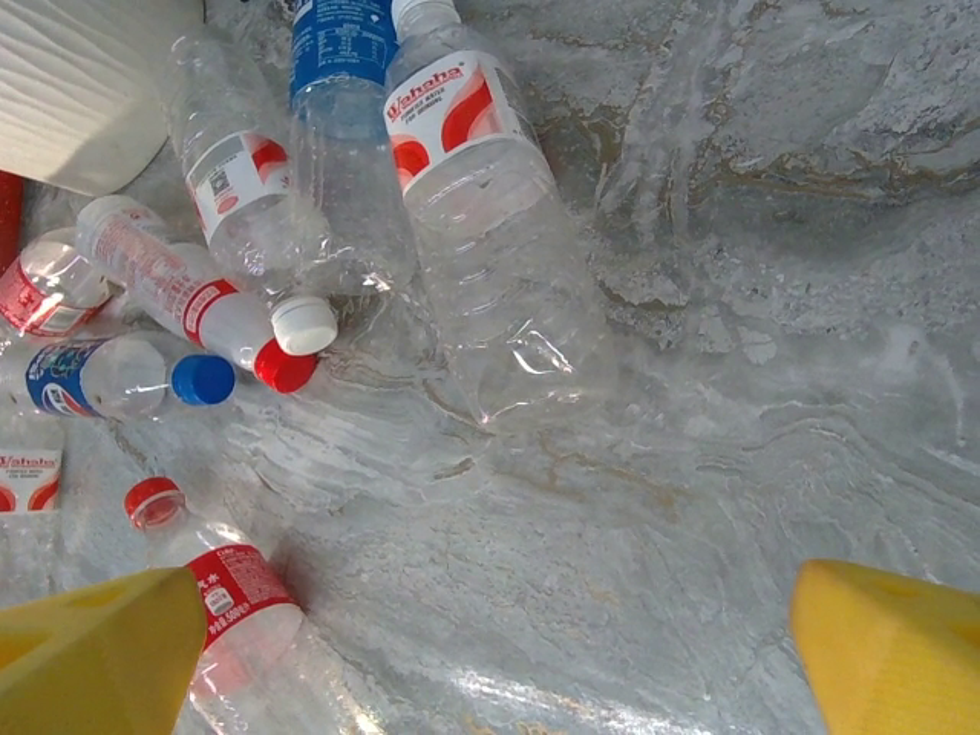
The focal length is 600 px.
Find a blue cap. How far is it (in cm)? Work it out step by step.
Position in the image: (202, 378)
Endpoints: (203, 356), (203, 405)
Span in the image = 405 - 356 = 49 px
True span ≈ 2.8 cm
Depth = focal length * true span / span in the image = 600 * 2.8 / 49 = 34.3 cm
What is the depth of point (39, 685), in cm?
6.3
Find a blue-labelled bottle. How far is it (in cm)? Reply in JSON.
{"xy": [345, 46], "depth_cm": 29.4}
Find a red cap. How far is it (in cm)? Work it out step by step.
Position in the image: (284, 371)
Endpoints: (256, 358), (310, 379)
Span in the image = sqrt((310 - 256)^2 + (379 - 358)^2) = 58 px
True span ≈ 3.3 cm
Depth = focal length * true span / span in the image = 600 * 3.3 / 58 = 34.1 cm
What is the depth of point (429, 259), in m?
0.247
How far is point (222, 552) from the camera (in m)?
0.314
